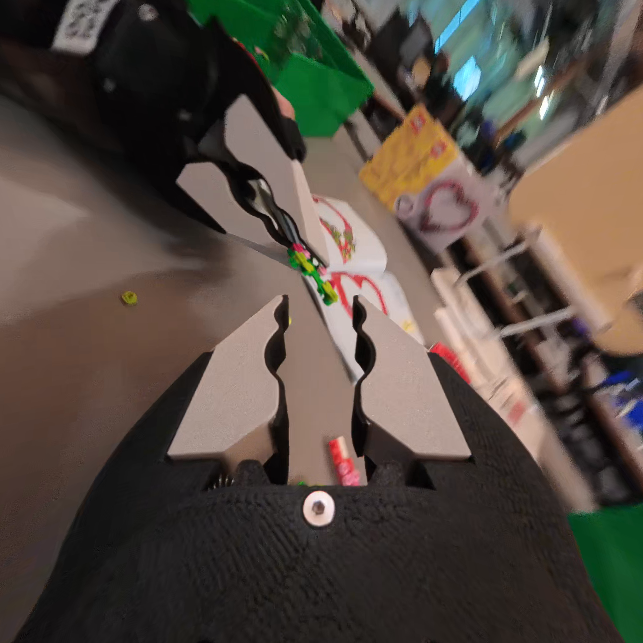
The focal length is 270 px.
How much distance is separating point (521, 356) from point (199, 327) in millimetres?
1817

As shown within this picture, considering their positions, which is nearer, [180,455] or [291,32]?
[180,455]

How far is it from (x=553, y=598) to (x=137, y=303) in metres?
0.204

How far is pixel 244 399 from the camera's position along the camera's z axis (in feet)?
0.253

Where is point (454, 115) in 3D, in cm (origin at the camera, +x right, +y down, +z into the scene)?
(174.8, -270.4, 353.3)

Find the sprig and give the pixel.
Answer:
(311, 275)

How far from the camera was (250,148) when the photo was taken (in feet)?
0.495

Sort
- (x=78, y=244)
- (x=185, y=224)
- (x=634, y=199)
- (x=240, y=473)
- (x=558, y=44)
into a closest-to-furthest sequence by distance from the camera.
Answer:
(x=240, y=473) < (x=78, y=244) < (x=185, y=224) < (x=634, y=199) < (x=558, y=44)

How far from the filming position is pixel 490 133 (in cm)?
468.5

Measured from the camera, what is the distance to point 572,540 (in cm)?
4.9

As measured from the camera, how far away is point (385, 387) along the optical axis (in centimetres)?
8.0

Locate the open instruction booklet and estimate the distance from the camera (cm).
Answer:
(351,243), 33.7 cm

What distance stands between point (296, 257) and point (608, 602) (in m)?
0.469

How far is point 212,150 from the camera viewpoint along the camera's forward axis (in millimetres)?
170

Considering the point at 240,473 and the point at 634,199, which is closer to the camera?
the point at 240,473

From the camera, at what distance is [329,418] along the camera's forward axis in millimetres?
221

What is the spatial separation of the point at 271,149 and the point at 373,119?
498.7 cm

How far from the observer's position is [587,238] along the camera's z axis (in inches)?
16.31

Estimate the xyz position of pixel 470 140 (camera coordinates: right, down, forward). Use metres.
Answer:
(2.576, -3.140, 4.680)
